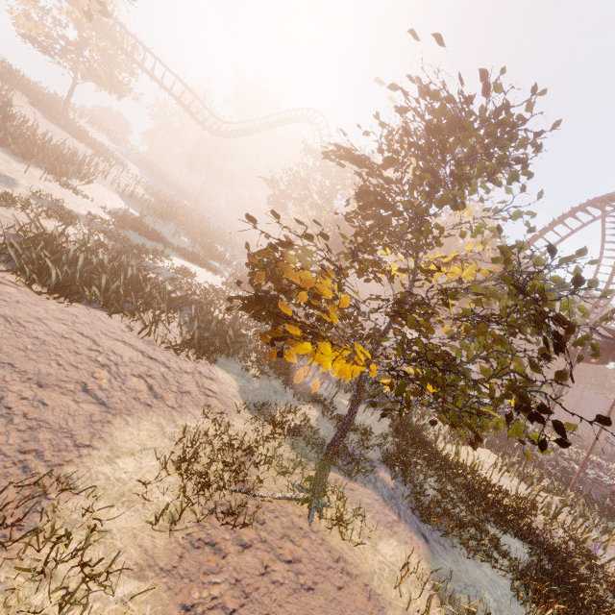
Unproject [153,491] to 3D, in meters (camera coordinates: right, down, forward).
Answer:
(-2.40, 2.86, 4.78)

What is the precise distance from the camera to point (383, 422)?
42.9 ft

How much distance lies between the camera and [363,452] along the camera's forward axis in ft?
31.0

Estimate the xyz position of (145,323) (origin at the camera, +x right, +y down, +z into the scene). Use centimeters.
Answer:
(-460, 45, 874)

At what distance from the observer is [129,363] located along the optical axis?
274 inches

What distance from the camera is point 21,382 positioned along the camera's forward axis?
4930 mm

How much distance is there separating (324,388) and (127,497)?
29.7 ft

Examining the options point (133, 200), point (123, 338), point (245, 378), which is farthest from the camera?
point (133, 200)

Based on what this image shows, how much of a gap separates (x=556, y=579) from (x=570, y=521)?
8.96 meters

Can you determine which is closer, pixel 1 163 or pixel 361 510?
pixel 361 510

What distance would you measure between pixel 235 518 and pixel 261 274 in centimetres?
401

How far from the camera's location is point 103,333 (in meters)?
7.27

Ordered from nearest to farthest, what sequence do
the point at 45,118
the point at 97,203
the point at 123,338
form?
1. the point at 123,338
2. the point at 97,203
3. the point at 45,118

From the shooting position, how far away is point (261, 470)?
6496mm

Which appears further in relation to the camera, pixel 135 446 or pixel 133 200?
pixel 133 200

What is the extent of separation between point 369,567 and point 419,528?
2.35 metres

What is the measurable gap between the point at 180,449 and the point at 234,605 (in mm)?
2609

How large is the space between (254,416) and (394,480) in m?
4.39

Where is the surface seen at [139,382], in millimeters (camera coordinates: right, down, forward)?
(-3643, 1639, 6680)

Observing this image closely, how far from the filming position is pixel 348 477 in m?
7.50

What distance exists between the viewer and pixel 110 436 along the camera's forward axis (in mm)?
5180

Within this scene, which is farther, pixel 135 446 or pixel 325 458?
pixel 325 458

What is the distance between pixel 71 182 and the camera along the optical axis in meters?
18.6
